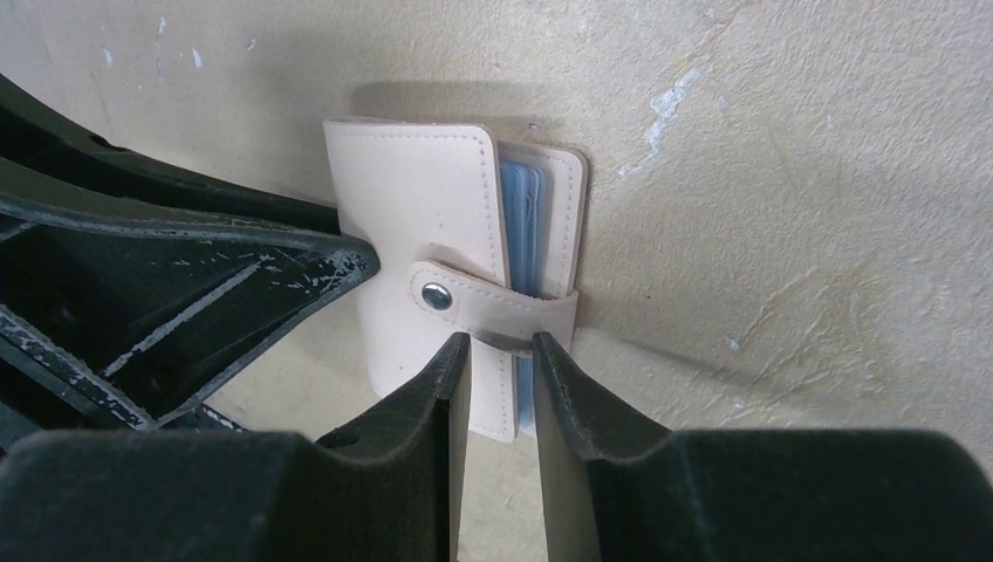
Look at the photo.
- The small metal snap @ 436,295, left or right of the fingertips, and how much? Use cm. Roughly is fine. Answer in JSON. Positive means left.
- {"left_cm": 2}
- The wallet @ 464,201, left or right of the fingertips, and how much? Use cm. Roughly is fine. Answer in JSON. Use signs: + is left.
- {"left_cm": 1}
